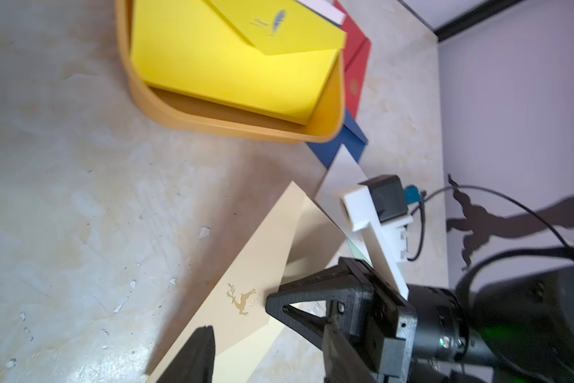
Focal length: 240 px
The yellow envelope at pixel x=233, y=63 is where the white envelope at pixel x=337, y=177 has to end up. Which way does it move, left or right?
left

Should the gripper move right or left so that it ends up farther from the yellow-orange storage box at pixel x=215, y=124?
right

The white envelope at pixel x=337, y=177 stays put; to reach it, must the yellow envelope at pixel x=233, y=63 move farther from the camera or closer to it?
farther

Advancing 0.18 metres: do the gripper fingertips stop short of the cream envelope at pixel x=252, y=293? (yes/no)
no

